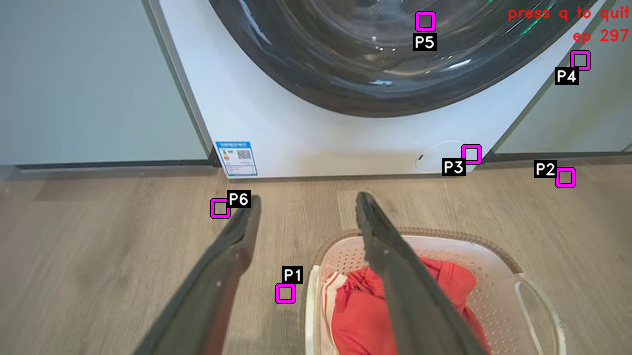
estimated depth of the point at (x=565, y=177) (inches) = 25
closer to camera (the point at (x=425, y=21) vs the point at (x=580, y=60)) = point at (x=425, y=21)
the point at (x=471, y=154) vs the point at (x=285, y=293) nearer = point at (x=285, y=293)
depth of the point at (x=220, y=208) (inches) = 22
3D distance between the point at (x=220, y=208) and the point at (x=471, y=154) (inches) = 23
